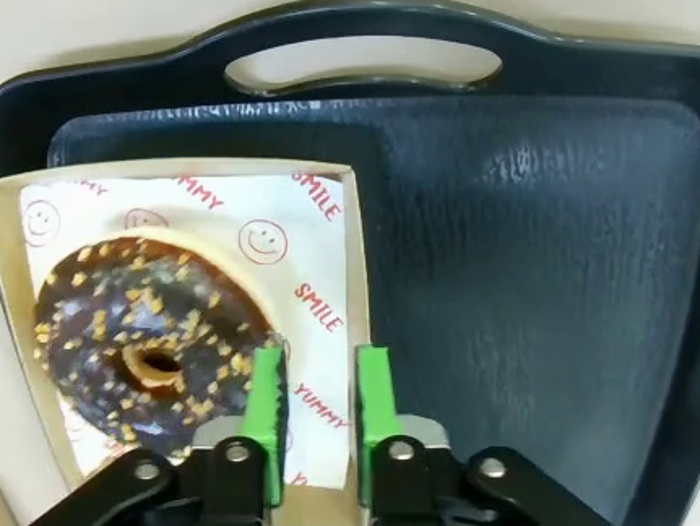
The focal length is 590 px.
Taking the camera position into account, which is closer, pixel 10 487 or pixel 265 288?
pixel 265 288

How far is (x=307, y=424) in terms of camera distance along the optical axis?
0.744 feet

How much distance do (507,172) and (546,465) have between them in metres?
0.134

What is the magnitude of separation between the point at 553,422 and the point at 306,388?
104mm

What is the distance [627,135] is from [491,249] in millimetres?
62

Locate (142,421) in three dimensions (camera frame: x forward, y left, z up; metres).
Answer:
(0.202, 0.075, -0.059)

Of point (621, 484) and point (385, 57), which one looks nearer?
point (385, 57)

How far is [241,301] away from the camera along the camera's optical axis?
0.183 metres

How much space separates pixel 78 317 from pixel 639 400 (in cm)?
22.1

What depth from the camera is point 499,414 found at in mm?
232

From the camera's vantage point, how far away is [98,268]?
179 millimetres

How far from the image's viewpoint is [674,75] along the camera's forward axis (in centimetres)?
16.0

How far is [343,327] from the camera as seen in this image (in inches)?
8.14

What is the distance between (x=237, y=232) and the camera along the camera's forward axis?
0.640 ft

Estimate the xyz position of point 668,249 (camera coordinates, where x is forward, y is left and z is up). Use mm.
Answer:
(197, -118, 4)

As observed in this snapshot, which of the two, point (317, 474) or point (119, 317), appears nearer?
point (119, 317)

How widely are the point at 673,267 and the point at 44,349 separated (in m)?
0.234

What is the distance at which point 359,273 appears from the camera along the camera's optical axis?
0.648 ft

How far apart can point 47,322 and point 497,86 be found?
0.172 m

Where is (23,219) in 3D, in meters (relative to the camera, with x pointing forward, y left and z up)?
(0.188, 0.116, 0.014)

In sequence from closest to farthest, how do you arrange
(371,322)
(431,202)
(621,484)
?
(431,202)
(371,322)
(621,484)

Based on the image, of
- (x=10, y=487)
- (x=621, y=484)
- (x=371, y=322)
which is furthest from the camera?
(x=10, y=487)

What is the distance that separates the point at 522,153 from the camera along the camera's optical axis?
18.9 centimetres
